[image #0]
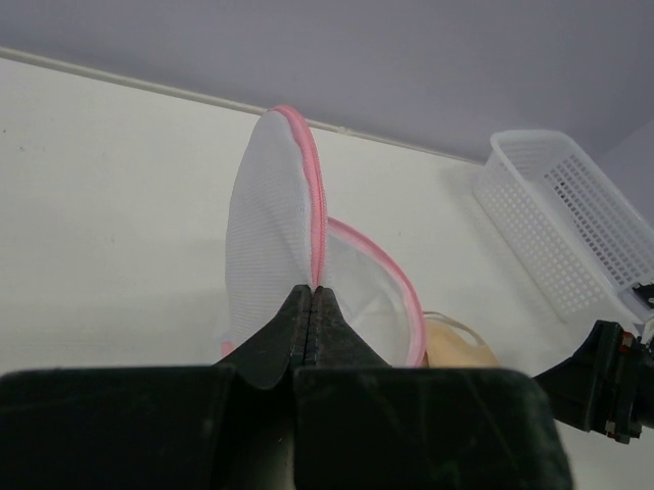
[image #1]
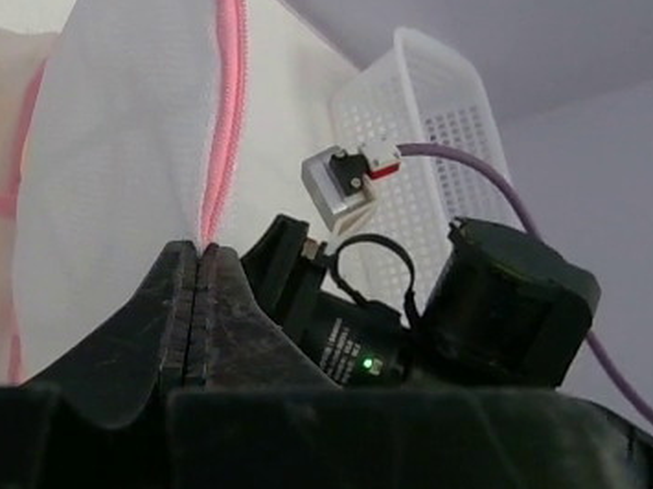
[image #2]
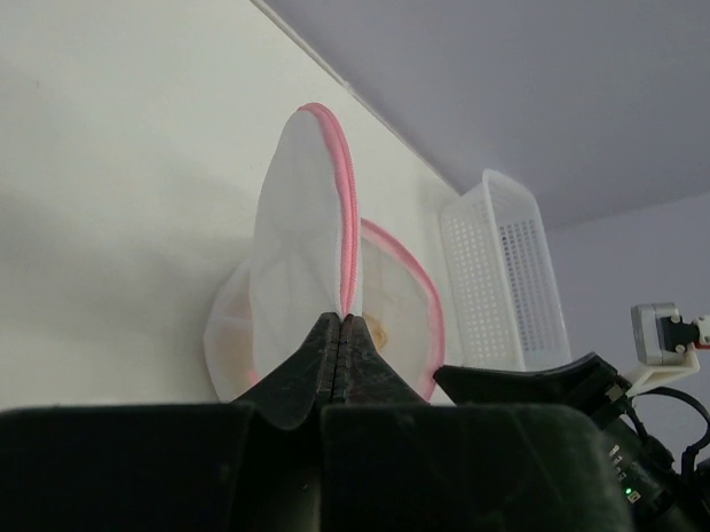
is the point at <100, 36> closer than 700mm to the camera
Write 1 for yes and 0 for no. 1
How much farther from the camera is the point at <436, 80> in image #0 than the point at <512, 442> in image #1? 581mm
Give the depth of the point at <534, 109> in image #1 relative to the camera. roughly 985mm
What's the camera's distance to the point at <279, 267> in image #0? roughly 159mm
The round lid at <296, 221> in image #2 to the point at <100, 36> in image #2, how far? roughly 299mm
